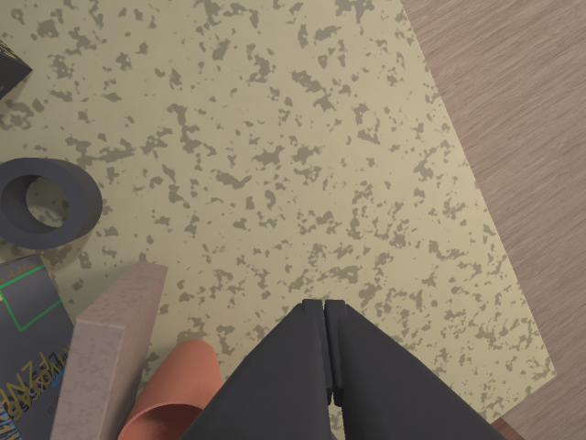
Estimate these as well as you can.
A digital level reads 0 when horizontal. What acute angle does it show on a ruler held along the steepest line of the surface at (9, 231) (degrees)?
Approximately 0°.
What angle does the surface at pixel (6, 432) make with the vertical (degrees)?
Approximately 89°.
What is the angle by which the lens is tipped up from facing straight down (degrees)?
Approximately 14°.
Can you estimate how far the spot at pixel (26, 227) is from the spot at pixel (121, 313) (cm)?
Approximately 8.9 cm.
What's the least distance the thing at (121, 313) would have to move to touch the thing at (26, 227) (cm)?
Approximately 3.3 cm.
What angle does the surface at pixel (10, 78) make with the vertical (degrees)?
Approximately 0°.
